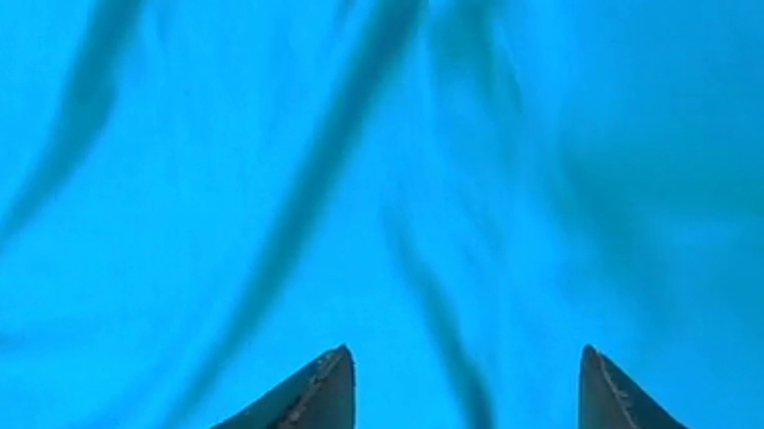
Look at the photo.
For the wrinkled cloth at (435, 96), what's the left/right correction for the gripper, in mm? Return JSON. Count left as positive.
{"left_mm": 11}
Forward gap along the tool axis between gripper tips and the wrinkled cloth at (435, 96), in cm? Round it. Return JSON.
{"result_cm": 10}
